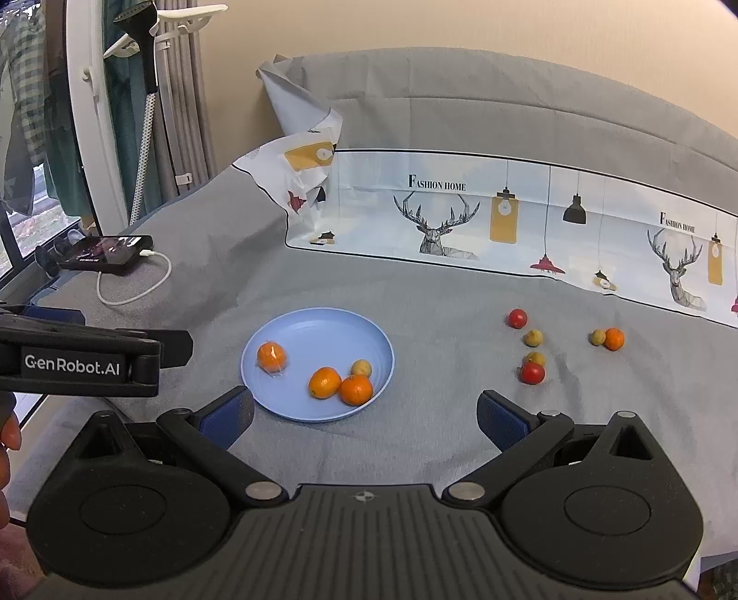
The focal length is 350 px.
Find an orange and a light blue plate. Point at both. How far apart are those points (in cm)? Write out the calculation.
Orange: at (324, 384), depth ≈ 39.7 cm
Light blue plate: at (316, 338), depth ≈ 49.0 cm
Difference across the image ≈ 5.1 cm
Depth difference = 49.0 - 39.7 = 9.3 cm
Straight-line distance = sqrt(difference across the image^2 + depth difference^2) = sqrt(5.1^2 + 9.3^2) = 10.6 cm
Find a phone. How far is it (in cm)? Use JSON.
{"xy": [114, 255], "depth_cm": 36.1}
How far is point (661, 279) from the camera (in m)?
0.58
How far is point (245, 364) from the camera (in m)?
0.42
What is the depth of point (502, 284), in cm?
60.3
